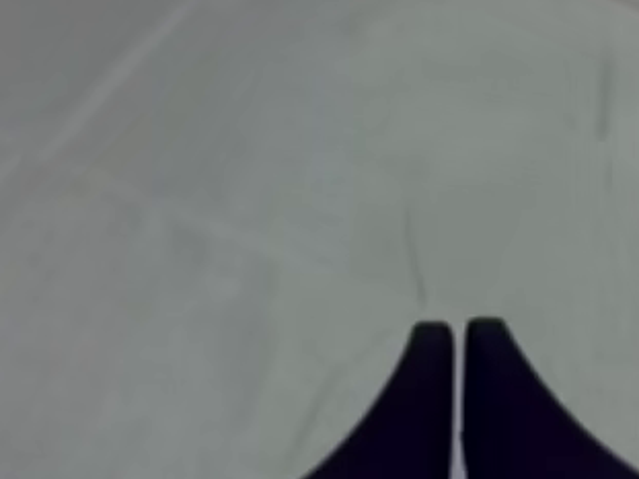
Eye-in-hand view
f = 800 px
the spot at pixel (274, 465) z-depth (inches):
12
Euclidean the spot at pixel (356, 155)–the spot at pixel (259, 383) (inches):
6
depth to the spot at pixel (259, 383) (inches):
13
